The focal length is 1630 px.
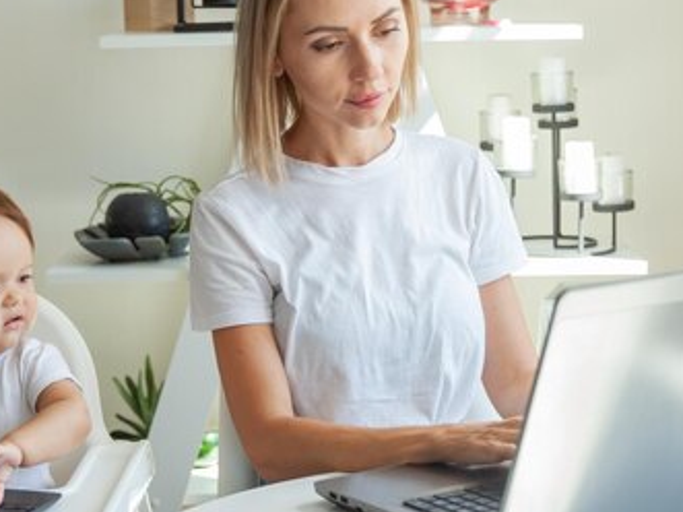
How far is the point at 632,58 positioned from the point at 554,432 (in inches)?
77.8

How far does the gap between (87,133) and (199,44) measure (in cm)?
46

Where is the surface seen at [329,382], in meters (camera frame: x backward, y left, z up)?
(-1.86, 0.01, -0.15)

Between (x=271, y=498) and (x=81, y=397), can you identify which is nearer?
(x=271, y=498)

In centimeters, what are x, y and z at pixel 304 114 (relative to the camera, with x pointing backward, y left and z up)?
(-194, 4, 17)

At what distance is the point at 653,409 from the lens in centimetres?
125

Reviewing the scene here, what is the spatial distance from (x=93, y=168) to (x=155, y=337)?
36 cm

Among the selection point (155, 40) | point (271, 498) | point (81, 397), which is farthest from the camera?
point (155, 40)

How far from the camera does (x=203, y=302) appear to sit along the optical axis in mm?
1859

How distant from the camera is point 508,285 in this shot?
1.99 metres

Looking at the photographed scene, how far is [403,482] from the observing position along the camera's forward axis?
1.45m

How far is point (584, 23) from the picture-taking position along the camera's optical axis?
3062mm

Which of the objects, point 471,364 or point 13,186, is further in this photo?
point 13,186

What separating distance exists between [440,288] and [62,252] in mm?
1450

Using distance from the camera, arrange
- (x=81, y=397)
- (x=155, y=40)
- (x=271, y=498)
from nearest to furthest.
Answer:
(x=271, y=498) → (x=81, y=397) → (x=155, y=40)

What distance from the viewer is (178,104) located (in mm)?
3163

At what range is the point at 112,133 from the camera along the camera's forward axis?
10.4 feet

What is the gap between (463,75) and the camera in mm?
3101

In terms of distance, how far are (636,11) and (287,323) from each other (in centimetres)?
144

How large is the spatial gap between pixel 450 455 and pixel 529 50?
1712 millimetres

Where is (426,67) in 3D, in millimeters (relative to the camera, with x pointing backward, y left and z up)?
(-3085, -160, 357)

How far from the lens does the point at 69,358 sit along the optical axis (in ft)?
6.86

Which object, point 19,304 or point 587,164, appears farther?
point 587,164
